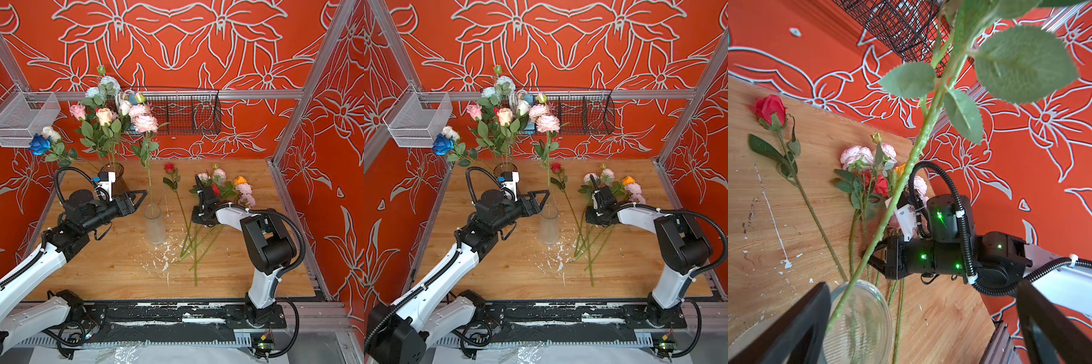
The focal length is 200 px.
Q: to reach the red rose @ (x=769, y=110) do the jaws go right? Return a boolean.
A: false
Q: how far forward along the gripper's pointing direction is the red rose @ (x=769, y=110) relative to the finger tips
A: about 338 millimeters
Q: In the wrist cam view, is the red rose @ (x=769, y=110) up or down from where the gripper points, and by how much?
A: up by 17 millimeters
